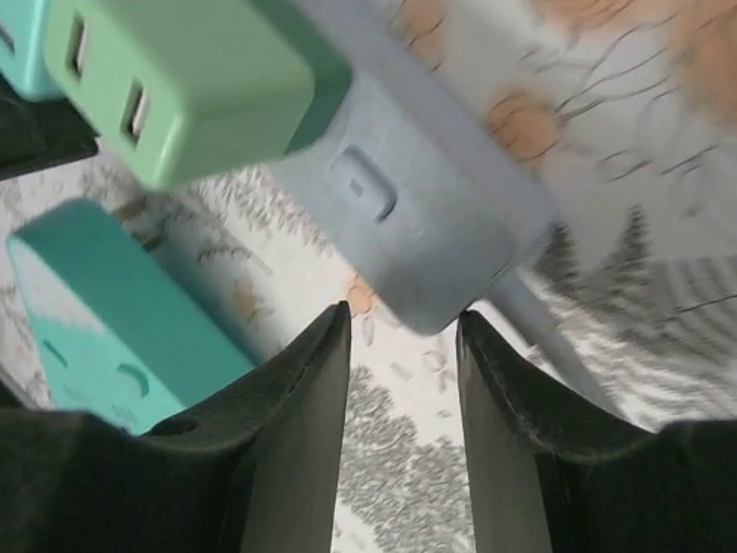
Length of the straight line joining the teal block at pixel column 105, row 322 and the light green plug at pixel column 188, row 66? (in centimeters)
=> approx. 13.6 cm
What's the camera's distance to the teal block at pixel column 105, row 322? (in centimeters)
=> approx. 21.5 cm
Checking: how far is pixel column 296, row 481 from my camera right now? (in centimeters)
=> approx. 8.1 cm
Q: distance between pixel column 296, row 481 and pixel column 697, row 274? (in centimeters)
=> approx. 10.0 cm
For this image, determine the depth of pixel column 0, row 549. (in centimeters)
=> approx. 3.2 cm
